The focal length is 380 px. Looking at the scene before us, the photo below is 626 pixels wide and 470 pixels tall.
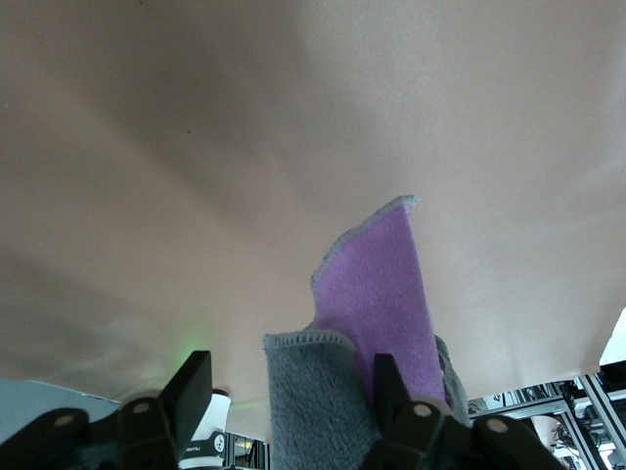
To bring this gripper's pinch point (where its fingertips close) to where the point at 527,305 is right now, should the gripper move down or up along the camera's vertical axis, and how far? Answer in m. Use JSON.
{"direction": "down", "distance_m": 0.071}

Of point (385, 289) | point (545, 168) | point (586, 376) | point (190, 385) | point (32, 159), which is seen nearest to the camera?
point (190, 385)

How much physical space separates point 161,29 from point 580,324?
39.06 inches

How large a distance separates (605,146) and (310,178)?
341 millimetres

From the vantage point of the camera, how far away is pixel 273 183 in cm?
41.5

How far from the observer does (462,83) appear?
34.8 centimetres

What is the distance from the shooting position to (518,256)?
594mm

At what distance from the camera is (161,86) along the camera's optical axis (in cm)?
31.6

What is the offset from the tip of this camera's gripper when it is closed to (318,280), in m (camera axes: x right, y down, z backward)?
(0.011, -0.043, -0.015)

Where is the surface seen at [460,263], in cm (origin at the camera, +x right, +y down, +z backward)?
(22.5, 3.9, -59.1)

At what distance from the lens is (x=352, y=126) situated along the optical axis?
37.1 centimetres

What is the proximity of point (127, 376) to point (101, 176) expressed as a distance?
56.1cm

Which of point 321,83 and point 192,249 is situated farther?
point 192,249

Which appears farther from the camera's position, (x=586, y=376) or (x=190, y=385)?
(x=586, y=376)

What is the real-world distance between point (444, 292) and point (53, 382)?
2.597ft

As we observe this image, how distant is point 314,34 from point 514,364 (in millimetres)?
1056

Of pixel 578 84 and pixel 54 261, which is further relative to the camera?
pixel 54 261

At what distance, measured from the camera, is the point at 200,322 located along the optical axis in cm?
63.7

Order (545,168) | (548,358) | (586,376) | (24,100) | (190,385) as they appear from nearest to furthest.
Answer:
(190,385)
(24,100)
(545,168)
(548,358)
(586,376)

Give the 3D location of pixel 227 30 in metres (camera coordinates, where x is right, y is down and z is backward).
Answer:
(-0.068, -0.160, -0.288)

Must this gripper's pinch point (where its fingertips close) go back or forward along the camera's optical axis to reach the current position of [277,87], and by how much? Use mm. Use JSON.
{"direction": "forward", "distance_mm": 165}

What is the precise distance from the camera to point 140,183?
39.2 cm

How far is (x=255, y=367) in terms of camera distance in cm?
83.0

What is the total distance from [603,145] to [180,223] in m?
0.496

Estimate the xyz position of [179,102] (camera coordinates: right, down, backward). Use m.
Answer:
(-0.119, -0.119, -0.329)

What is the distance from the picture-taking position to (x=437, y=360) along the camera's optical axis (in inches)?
6.31

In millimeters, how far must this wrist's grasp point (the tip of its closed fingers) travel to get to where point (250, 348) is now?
610
